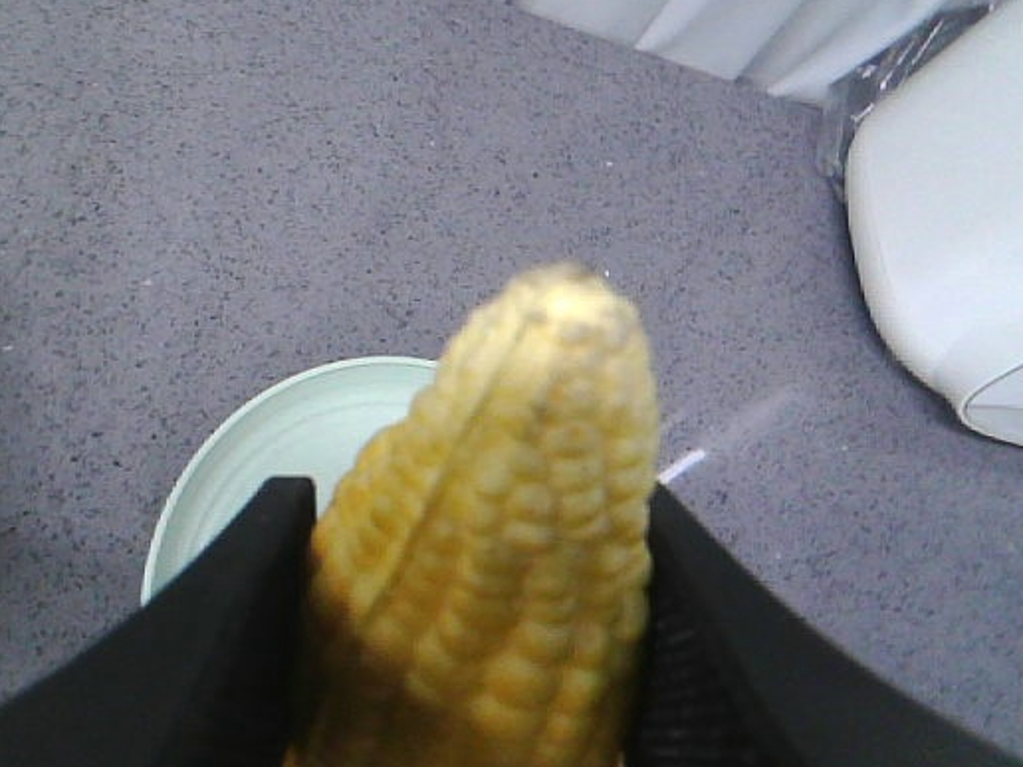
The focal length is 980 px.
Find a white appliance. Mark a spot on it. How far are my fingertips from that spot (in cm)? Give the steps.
Where the fingertips would meet: pixel (467, 553), depth: about 12.0 cm
White appliance: pixel (972, 169), depth: about 47.6 cm
Ahead = object depth - fingertip depth = 47.6 - 12.0 = 35.6 cm
Right of the fingertips: about 24.2 cm
Down from the fingertips: about -9.7 cm
Distance = sqrt(ahead^2 + right^2 + down^2) = sqrt(35.6^2 + 24.2^2 + (-9.7)^2) = 44.1 cm
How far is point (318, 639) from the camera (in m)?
0.103
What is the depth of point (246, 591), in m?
0.089
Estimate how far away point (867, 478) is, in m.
0.512
